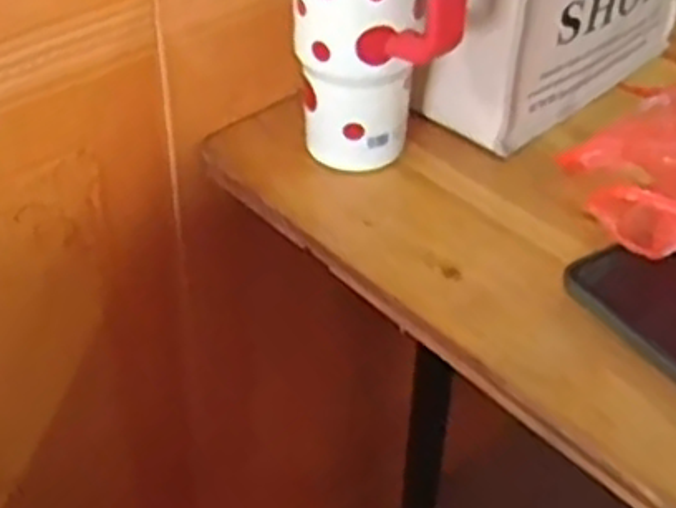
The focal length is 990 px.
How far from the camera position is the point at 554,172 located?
2.319 ft

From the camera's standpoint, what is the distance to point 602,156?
68.2 centimetres

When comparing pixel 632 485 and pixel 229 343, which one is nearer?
pixel 632 485

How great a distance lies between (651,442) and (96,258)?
1.330 feet

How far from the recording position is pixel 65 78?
2.013ft

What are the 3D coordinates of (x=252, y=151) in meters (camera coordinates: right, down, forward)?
(-0.062, -0.075, 0.710)

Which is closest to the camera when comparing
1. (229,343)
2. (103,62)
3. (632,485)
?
(632,485)

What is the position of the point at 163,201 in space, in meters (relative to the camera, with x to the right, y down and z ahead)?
(-0.131, -0.040, 0.729)

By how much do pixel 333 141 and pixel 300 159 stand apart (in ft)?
0.117

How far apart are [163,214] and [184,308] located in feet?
0.383

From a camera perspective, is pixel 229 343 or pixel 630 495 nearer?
pixel 630 495

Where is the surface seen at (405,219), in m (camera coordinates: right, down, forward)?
(0.044, -0.024, 0.666)

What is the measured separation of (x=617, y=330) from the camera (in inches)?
22.42

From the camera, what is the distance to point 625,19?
729mm

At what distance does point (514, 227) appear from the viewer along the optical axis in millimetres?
663

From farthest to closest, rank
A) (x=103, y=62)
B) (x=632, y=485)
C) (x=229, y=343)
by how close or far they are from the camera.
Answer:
(x=229, y=343) > (x=103, y=62) > (x=632, y=485)

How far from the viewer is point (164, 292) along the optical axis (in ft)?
2.627

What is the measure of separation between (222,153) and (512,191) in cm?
20.6

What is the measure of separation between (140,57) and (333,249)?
0.597ft

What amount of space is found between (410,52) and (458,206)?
0.387 ft

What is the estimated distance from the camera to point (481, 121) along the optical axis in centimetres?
71.2

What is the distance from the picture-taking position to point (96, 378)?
2.711ft
